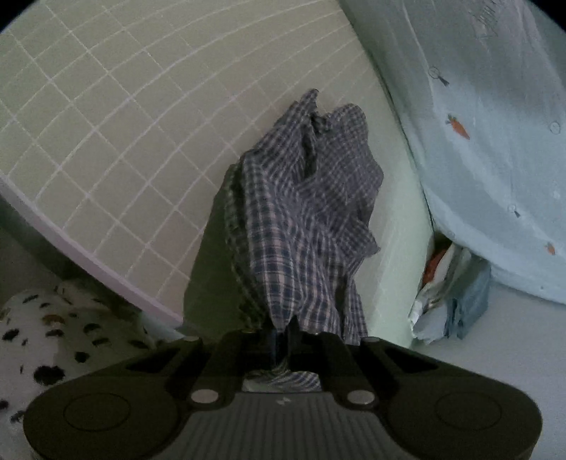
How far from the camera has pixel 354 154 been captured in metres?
0.372

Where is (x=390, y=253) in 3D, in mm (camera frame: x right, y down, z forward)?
(232, 0, 573)

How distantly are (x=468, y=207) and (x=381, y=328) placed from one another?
415 millimetres

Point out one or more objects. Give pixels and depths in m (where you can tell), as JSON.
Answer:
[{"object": "spotted white cloth", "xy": [46, 329]}, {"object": "green gridded bed sheet", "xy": [106, 117], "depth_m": 0.161}]

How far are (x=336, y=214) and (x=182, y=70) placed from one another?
0.870 ft

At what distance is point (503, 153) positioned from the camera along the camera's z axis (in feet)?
1.265

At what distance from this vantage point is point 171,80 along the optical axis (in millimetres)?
194

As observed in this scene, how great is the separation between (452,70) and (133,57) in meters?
0.497

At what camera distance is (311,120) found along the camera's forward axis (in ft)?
1.043

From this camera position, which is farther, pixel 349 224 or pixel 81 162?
pixel 349 224

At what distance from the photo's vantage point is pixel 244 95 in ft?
0.838

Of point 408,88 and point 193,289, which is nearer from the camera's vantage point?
point 193,289

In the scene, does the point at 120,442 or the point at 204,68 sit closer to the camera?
the point at 120,442

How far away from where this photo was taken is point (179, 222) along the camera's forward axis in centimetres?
23.0

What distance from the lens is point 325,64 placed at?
1.122 feet

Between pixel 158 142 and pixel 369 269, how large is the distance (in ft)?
1.412

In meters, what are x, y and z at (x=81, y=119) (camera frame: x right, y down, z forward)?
(-0.168, -0.110, 0.146)

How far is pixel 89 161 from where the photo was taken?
0.160 m
